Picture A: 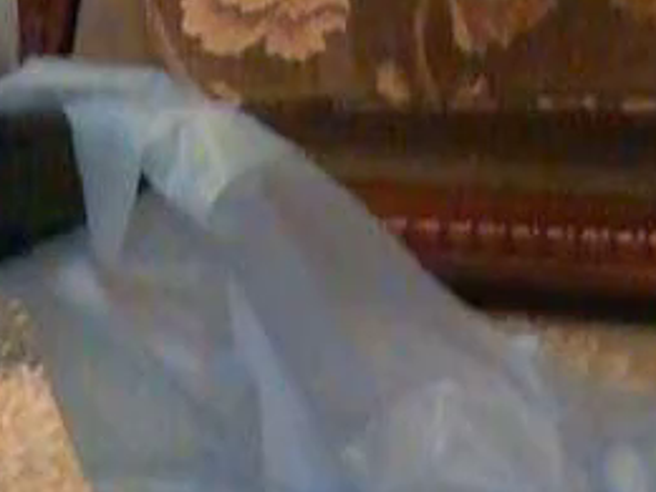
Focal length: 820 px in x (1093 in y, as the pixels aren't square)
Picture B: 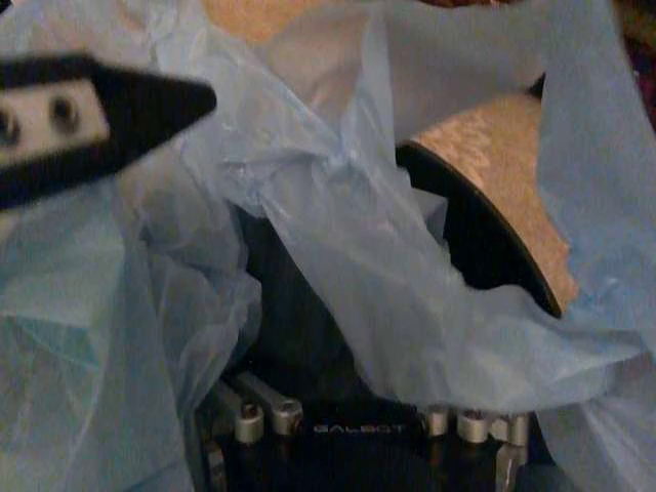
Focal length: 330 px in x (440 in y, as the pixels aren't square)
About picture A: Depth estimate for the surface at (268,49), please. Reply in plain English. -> Roughly 0.889 m from the viewpoint.
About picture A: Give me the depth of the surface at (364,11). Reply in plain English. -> Somewhere near 0.843 m.
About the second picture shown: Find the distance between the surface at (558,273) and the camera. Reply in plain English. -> 0.516 m from the camera.
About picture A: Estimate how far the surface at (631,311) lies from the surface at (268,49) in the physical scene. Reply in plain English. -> Looks like 0.488 m.
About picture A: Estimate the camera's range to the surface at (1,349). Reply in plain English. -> I'd say 1.171 m.
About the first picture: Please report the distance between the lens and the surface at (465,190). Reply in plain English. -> Roughly 0.961 m.
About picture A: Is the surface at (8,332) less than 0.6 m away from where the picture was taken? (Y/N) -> N
